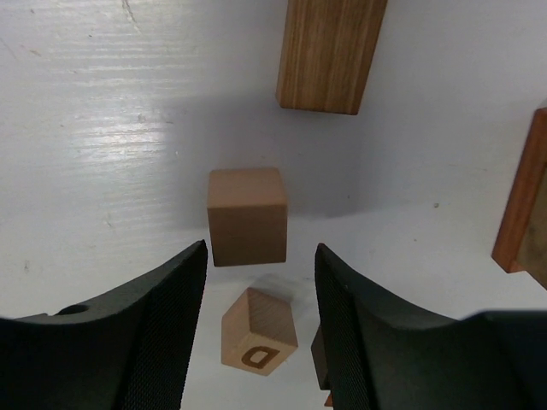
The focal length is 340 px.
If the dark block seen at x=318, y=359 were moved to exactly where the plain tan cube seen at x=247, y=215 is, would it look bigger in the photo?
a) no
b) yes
b
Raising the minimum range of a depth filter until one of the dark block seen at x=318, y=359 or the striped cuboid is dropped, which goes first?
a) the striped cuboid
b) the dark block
a
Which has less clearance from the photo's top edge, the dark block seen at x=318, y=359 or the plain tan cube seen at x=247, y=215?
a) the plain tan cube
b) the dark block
a
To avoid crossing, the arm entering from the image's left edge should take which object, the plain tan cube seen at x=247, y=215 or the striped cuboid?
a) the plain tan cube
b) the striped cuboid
a
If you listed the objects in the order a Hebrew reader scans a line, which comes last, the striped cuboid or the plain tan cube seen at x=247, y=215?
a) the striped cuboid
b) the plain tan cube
b
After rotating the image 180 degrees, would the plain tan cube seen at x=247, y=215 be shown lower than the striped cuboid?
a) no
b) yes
a
